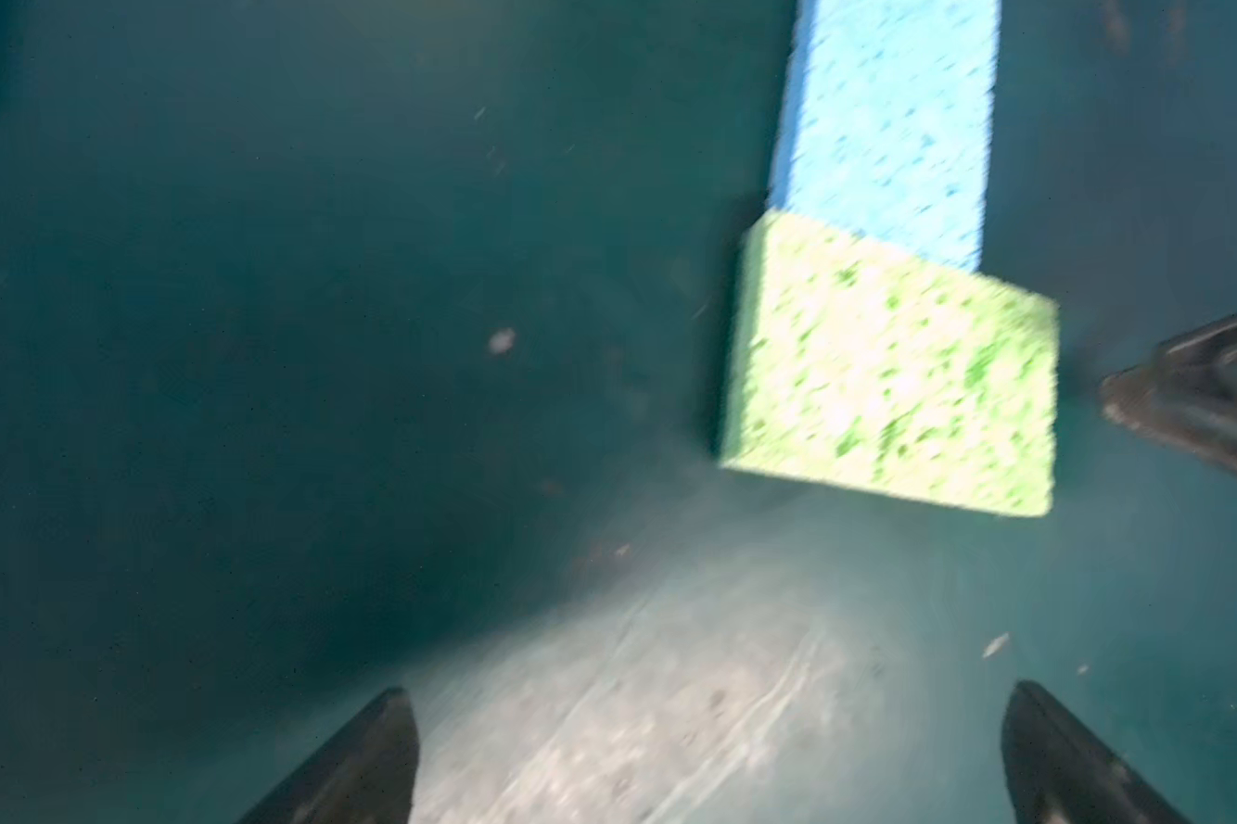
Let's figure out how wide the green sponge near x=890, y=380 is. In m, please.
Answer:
0.070 m
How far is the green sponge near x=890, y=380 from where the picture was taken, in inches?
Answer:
7.6 in
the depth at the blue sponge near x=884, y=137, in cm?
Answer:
20.5 cm
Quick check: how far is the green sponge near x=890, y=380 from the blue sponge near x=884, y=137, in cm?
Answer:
7.5 cm
